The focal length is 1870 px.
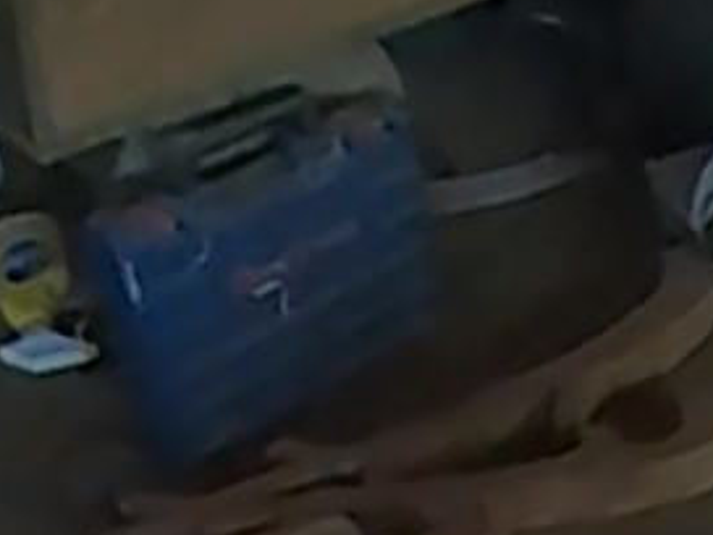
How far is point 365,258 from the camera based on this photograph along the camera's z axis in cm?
160.9

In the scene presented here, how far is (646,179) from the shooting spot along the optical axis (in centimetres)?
175.9

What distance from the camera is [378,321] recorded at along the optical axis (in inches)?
64.93

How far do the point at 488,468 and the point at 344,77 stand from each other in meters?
0.358

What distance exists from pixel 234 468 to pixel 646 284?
0.425m

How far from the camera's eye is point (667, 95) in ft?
5.795

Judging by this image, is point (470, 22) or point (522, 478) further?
point (470, 22)

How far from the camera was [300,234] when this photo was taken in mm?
1542

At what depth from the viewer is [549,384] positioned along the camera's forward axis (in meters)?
1.586

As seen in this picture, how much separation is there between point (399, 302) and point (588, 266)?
0.184 metres

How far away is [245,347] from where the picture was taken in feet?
5.263

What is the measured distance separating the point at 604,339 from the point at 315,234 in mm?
278

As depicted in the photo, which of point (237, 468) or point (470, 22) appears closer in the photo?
point (237, 468)

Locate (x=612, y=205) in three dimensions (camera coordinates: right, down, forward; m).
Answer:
(0.240, -0.058, 1.756)

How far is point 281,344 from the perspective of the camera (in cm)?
160.5

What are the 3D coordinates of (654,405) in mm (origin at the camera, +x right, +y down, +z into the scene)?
(246, 114, 1535)

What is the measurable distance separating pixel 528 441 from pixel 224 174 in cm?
34.9

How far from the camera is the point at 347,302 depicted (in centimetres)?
162.1

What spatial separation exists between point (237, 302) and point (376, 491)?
20.0 centimetres

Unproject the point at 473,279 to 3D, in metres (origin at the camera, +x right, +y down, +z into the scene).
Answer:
(0.106, 0.011, 1.704)
